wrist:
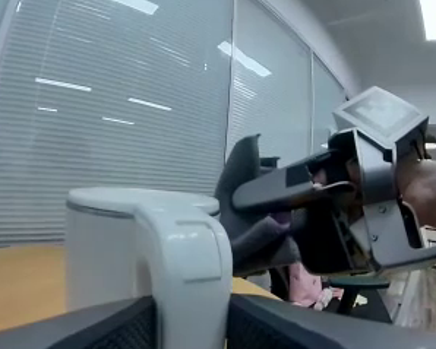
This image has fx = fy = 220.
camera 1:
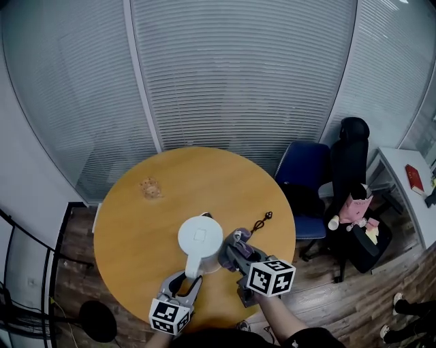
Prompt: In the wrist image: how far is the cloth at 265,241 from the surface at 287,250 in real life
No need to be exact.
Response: 0.02 m

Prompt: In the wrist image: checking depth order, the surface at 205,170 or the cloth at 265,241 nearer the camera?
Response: the cloth at 265,241

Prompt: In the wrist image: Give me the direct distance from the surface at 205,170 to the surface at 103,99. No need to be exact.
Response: 0.59 m

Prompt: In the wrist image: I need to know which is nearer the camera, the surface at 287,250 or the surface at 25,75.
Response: the surface at 287,250

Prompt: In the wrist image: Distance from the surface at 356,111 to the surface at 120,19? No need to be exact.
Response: 1.01 m

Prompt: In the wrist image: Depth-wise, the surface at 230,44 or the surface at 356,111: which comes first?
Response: the surface at 356,111

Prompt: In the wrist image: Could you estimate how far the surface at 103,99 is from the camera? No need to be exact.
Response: 0.77 m

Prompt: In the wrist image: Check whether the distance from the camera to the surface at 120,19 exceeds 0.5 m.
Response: yep

